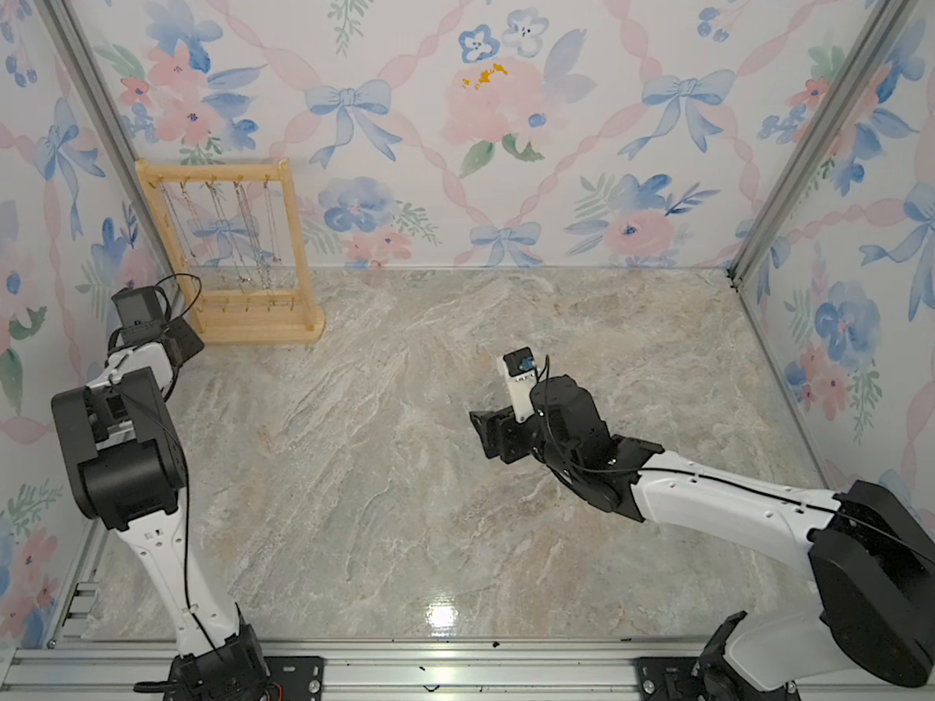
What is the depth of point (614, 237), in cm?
120.7
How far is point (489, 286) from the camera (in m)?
1.215
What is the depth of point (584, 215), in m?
1.168
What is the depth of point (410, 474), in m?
0.952
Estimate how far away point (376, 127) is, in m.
1.021
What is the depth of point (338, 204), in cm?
114.7
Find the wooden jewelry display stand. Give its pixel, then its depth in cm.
(282, 317), 112.8 cm
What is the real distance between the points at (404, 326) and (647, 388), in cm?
46.4
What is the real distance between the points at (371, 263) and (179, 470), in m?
0.764
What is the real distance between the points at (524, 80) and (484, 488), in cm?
66.0
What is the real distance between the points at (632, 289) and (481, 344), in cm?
35.2
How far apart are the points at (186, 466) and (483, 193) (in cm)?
75.1
